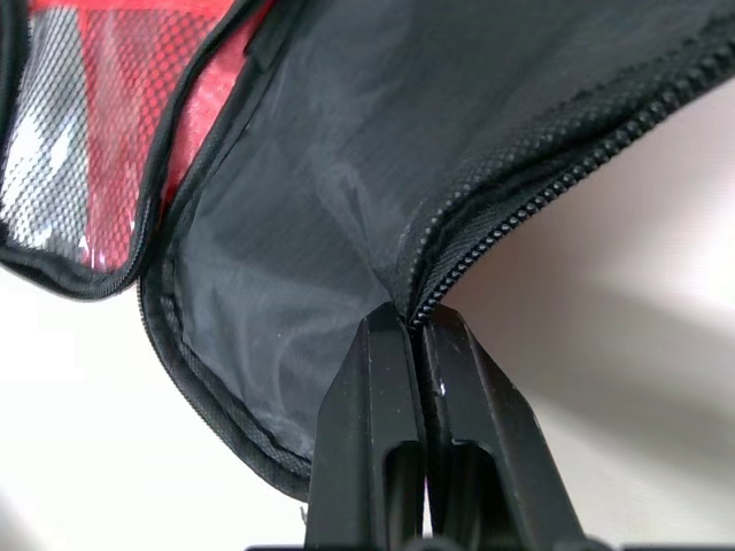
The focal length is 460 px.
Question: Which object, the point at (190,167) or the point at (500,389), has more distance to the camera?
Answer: Of the point at (190,167) and the point at (500,389), the one sitting further away is the point at (190,167).

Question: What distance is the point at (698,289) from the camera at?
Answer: From the viewpoint of this photo, the point at (698,289) is 9.8 cm away.

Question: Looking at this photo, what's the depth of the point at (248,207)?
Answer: From where the picture was taken, the point at (248,207) is about 14.8 cm away.

